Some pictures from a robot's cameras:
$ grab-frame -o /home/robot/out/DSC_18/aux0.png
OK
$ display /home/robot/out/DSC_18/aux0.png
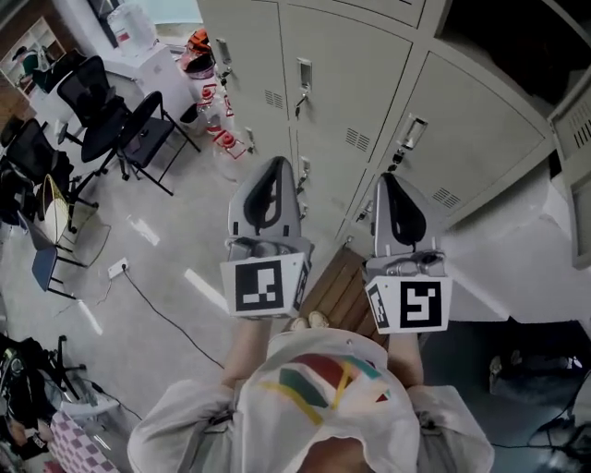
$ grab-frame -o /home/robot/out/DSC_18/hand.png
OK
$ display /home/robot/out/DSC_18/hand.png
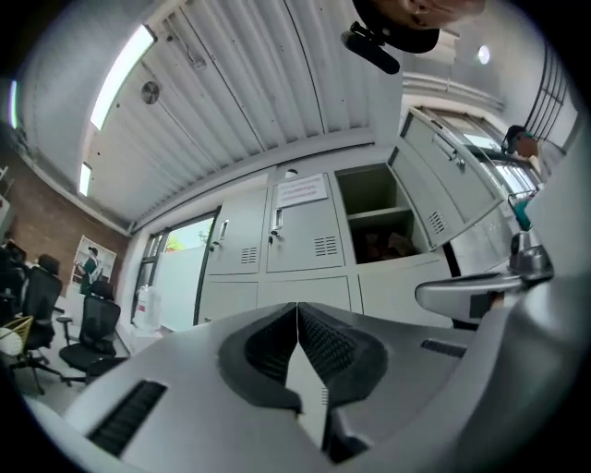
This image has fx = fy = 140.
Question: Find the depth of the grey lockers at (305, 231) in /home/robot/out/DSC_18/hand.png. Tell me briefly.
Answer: Approximately 19.1 inches.

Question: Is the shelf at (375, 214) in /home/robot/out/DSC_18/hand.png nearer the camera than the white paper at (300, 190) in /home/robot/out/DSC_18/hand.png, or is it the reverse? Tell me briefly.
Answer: The shelf is closer to the camera.

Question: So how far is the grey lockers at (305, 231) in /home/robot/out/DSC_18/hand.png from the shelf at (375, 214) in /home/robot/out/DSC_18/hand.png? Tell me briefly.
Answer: They're about 11.2 inches apart.

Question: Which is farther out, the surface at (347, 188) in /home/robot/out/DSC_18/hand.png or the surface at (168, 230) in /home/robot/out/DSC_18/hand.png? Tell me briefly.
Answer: the surface at (168, 230) in /home/robot/out/DSC_18/hand.png

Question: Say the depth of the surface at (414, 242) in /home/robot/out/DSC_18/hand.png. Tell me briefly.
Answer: Somewhere near 17.8 inches.

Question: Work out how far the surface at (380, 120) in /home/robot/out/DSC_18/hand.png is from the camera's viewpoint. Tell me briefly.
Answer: Around 37.0 inches.

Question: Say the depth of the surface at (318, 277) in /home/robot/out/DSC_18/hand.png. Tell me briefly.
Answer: I'd estimate 15.8 inches.

